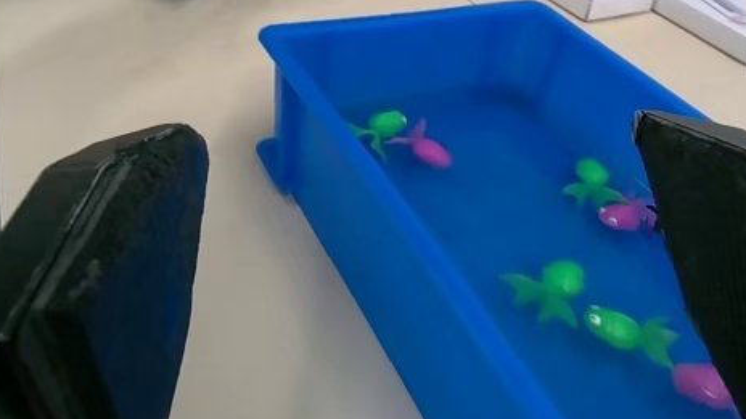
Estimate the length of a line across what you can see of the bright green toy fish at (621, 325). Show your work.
True size ≈ 4.1 cm
Edge pixels: (585, 311), (669, 345)
Apparent size = √((669 - 585)² + (345 - 311)²) = 91 px
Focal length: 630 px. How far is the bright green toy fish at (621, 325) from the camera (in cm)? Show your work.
Depth = focal length · true size / apparent size = 630 · 4.1 / 91 = 28.4 cm
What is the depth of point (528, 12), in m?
0.391
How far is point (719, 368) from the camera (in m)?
0.077
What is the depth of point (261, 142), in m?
0.371
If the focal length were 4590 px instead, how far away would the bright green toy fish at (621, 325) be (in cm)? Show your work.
Depth = focal length · true size / apparent size = 4590 · 4.1 / 91 = 206.8 cm
